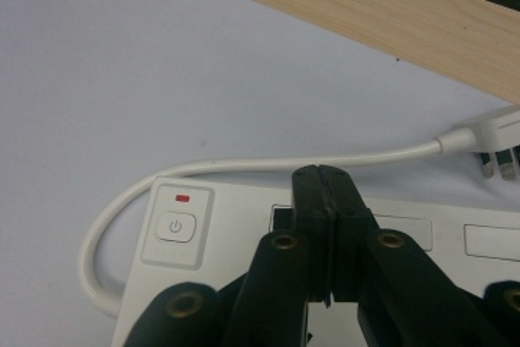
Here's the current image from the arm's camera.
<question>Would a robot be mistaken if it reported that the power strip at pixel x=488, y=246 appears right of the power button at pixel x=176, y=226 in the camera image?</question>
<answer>no</answer>
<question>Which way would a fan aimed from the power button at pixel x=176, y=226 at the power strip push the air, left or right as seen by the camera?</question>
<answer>right</answer>
